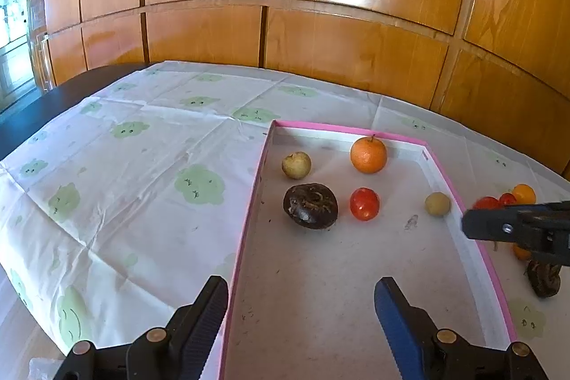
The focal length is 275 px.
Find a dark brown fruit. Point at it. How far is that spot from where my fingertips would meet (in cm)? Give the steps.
Where the fingertips would meet: pixel (300, 279), depth ≈ 13.1 cm
Dark brown fruit: pixel (310, 206), depth ≈ 20.2 cm
Ahead = object depth − fingertip depth = 20.2 − 13.1 = 7.1 cm
Right of the fingertips ≈ 0.8 cm
Down from the fingertips ≈ -3.6 cm
Total distance = √(ahead² + right² + down²) = √(7.1² + 0.8² + (-3.6)²) = 8.0 cm
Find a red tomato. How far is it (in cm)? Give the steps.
Position in the image: (364, 203)
Edge pixels: (364, 187), (364, 221)
Size in pixels = 221 − 187 = 34 px
Actual size ≈ 2.8 cm
Depth = focal length × actual size ÷ size in pixels = 275 × 2.8 ÷ 34 = 22.6 cm
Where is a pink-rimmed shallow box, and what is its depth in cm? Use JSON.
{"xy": [246, 235], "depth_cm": 18.1}
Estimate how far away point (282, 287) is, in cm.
18.1
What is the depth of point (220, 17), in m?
0.49
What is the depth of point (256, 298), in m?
0.17
